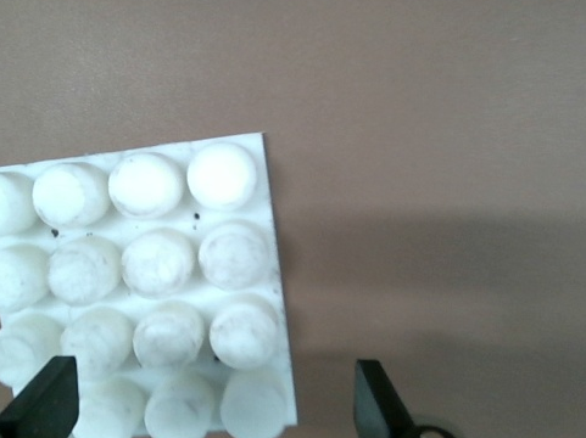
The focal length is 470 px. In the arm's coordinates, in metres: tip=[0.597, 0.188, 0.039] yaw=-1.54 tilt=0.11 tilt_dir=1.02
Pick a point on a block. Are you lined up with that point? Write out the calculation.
Block: at (130, 262)
Going straight down, the gripper lands at: (229, 344)
Error right in the picture ≈ -0.039 m
Error up in the picture ≈ 0.032 m
Picture right, in the arm's axes = (cos(yaw), sin(yaw)) = (cos(-1.54), sin(-1.54)) = (0.031, -1.000)
Picture up, in the arm's axes = (-sin(yaw), cos(yaw)) = (1.000, 0.031)
Move = error right * picture right + error up * picture up = -0.039 * (0.031, -1.000) + 0.032 * (1.000, 0.031) = (0.031, 0.040) m
Target = tip + move = (0.597, 0.188) + (0.031, 0.040) = (0.628, 0.228) m
Length of the move = sqrt(0.031^2 + 0.040^2) = 0.051 m
Lined up (within 0.02 m)? 0.051 >= 0.02, so no
